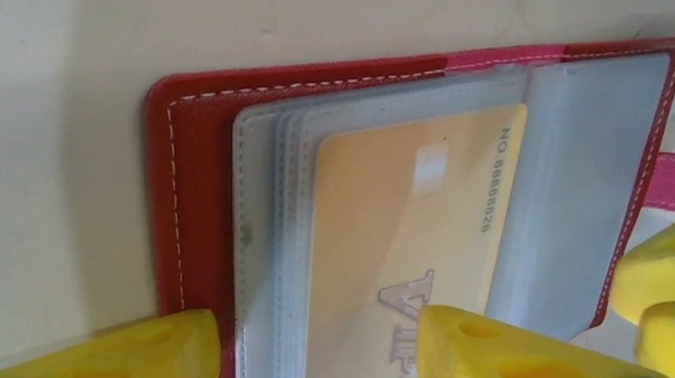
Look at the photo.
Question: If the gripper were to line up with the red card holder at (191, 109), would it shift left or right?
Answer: Left

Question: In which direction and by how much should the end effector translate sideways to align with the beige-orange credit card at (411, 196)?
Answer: Right 19 mm

